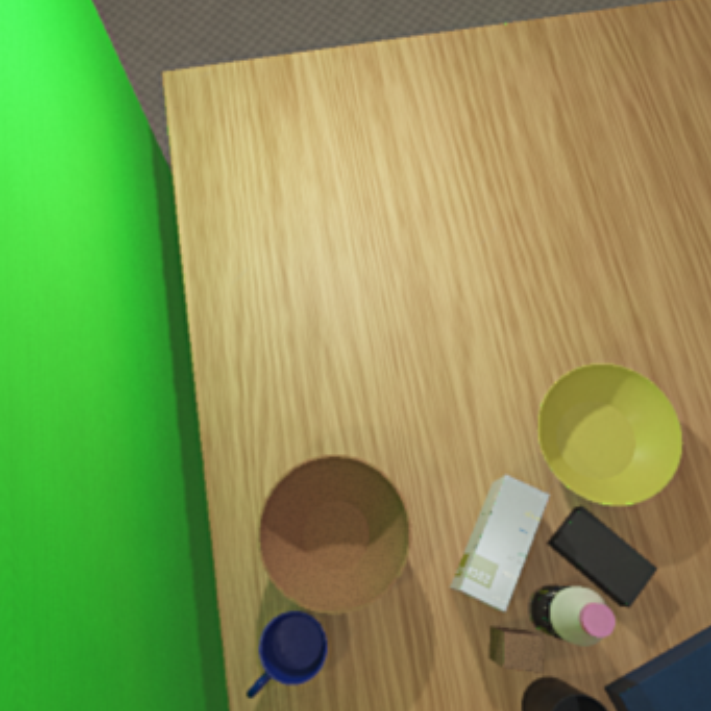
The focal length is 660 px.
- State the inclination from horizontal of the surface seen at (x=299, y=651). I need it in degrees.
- 0 deg
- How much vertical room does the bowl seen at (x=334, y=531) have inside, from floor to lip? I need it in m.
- 0.078 m
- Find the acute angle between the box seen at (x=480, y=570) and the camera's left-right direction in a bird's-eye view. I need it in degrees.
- 65 deg
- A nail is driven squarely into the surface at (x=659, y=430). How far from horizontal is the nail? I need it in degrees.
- 38 deg
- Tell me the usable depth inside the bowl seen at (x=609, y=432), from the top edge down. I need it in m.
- 0.047 m
